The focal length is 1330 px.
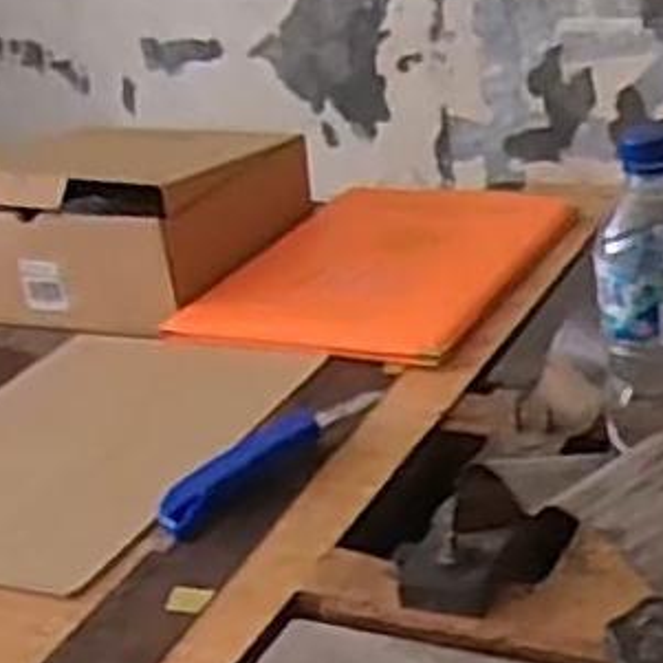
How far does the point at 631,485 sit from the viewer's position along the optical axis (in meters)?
0.525

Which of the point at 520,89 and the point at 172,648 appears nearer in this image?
the point at 172,648

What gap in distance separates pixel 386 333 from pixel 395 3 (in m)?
1.013

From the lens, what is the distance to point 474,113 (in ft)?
6.312

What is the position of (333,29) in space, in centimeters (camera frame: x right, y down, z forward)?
(0.6, -43.8, 199.1)

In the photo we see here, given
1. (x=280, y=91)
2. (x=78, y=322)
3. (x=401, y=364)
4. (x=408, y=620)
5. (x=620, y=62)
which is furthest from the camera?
(x=280, y=91)

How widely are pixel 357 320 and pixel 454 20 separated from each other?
939 mm

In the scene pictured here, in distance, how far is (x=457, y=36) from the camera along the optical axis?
1.906 meters

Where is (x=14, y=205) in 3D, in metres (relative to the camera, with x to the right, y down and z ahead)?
(-0.262, -0.103, 1.150)

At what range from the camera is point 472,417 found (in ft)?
3.008

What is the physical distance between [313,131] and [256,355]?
106.5 cm

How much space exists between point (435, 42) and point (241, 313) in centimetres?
92.7

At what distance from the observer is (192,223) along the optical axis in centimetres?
111.9

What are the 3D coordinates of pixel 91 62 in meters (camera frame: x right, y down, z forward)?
(-0.384, -0.431, 2.242)

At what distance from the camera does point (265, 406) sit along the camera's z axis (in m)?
0.984

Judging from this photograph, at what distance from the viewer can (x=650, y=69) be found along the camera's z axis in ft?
5.764

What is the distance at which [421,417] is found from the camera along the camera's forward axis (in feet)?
3.046

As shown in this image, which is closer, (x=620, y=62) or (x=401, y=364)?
(x=401, y=364)

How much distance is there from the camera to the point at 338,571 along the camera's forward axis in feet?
2.494

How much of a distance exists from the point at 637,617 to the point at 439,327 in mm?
667

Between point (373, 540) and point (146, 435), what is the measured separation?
0.214m

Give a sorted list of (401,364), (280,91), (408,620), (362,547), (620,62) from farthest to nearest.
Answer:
(280,91)
(620,62)
(401,364)
(362,547)
(408,620)

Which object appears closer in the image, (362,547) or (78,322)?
(362,547)
